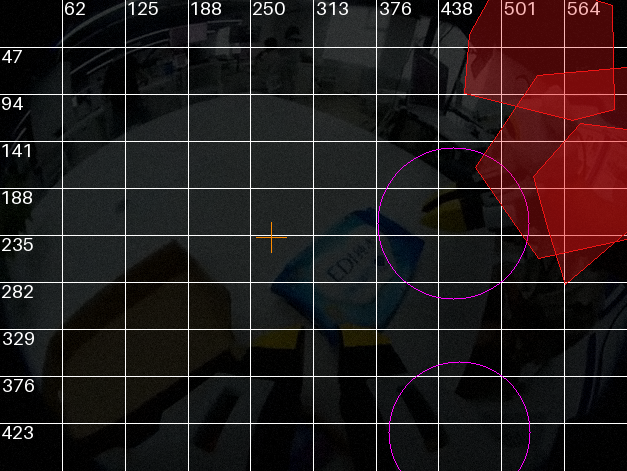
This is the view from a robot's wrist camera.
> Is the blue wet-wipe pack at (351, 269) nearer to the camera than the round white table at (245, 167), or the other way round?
blue wet-wipe pack
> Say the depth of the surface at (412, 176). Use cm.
46.4
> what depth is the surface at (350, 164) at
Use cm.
44.1
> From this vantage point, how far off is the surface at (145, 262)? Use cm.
17.3
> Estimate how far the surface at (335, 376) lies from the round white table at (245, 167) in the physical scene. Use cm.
38.4
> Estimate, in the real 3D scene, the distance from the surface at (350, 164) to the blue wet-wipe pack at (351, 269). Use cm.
29.5
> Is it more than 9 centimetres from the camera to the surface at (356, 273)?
Yes
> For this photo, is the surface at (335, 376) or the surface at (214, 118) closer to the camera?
surface at (335, 376)
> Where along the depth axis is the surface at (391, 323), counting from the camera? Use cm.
22.4
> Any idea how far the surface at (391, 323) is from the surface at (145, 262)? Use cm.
30.2
